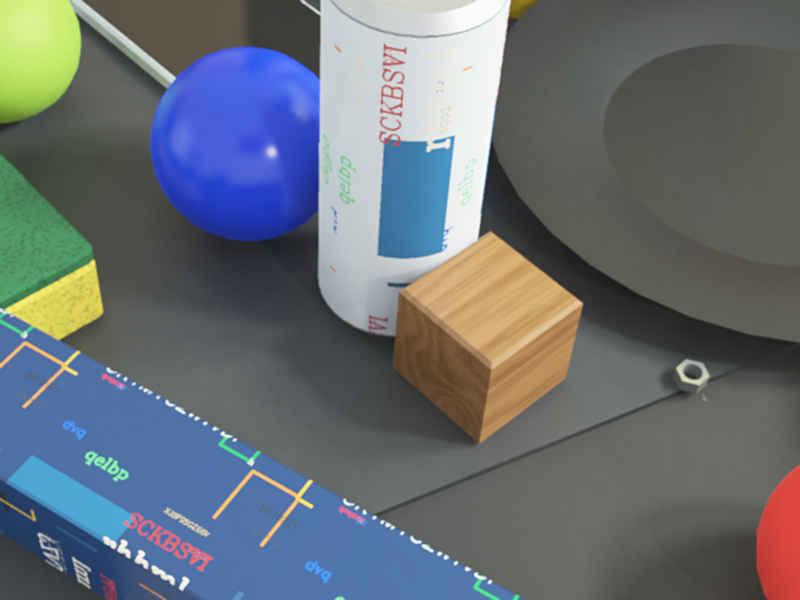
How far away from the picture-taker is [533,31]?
54.8 cm

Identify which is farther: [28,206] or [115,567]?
[28,206]

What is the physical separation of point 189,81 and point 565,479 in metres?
0.179

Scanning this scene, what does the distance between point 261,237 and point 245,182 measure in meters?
0.029

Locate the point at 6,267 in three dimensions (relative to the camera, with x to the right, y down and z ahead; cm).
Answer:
(-12.4, -1.0, 42.6)

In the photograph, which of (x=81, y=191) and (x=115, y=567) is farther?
(x=81, y=191)

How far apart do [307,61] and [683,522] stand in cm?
24.0

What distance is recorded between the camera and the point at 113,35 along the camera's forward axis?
548 millimetres

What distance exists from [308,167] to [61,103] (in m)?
0.135

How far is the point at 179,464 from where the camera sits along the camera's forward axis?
1.238 feet

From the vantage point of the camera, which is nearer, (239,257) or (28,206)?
(28,206)

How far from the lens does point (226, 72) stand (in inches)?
17.47

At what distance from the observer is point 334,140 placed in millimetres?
402

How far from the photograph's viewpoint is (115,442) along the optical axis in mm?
381

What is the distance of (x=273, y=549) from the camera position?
0.361 meters

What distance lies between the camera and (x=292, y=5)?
0.564 metres

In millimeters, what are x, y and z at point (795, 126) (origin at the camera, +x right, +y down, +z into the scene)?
(157, -69, 536)
